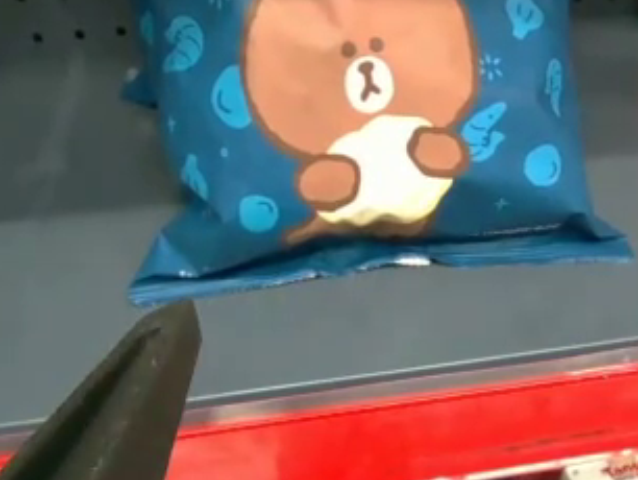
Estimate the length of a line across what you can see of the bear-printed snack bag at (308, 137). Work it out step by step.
Physical span ≈ 16.4 cm
Edges: (163, 137), (578, 137)
Span in pixels = 578 - 163 = 415 px
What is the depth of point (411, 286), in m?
0.294
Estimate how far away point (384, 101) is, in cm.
24.7
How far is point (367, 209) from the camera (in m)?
0.263
